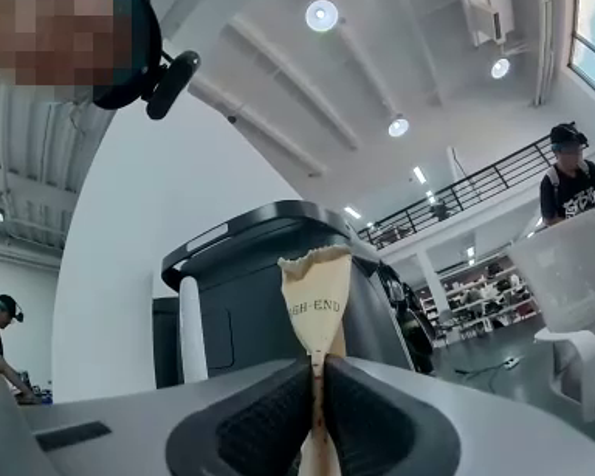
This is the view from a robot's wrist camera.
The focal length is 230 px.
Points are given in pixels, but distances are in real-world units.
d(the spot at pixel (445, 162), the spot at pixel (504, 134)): 153 cm
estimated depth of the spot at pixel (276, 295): 45 cm
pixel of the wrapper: (316, 301)
